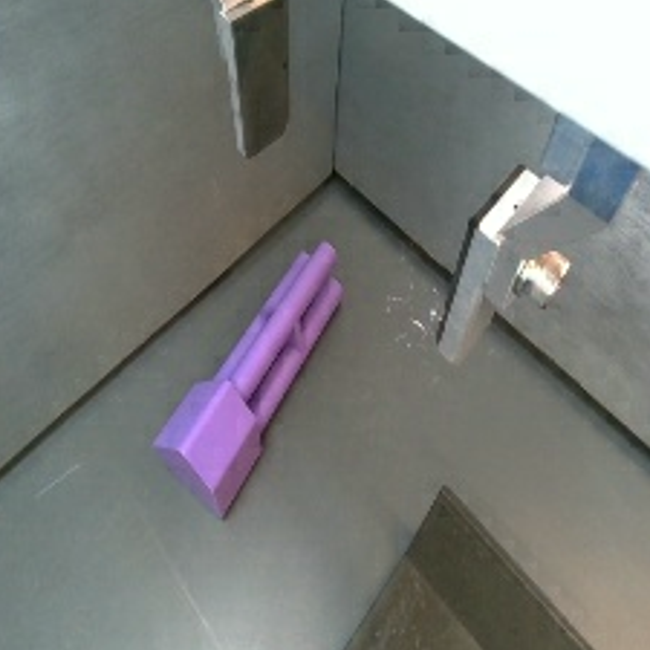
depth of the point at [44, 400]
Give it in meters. 0.30 m.
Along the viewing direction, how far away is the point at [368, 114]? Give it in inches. It's roughly 15 in from the lens.
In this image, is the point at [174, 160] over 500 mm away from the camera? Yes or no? No
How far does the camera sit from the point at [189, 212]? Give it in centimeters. Approximately 34 cm.
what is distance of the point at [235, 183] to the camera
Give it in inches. That's 14 in.
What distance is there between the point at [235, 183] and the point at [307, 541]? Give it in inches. It's about 8 in.
